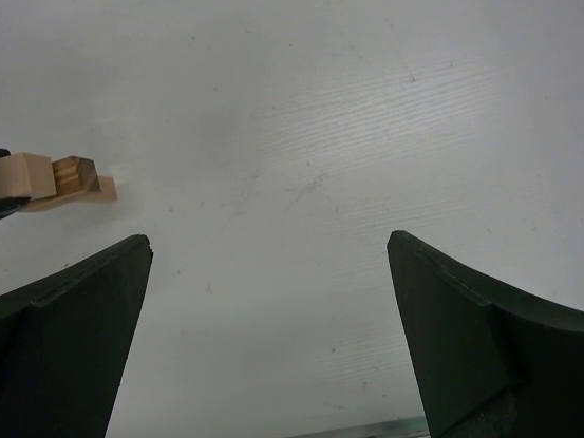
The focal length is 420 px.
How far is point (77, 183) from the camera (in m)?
0.325
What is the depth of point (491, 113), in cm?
38.9
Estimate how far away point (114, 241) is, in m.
0.429
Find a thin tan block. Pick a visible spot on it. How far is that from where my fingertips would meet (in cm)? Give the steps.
Where the fingertips would meet: at (268, 241), depth ≈ 14.9 cm
Thin tan block: at (21, 174), depth ≈ 29.4 cm
Forward = object depth − fingertip depth = 29.4 − 14.9 = 14.5 cm
Right of the fingertips ≈ -18.0 cm
Down from the fingertips ≈ -2.8 cm
Distance = √(forward² + right² + down²) = √(14.5² + (-18.0)² + (-2.8)²) = 23.3 cm
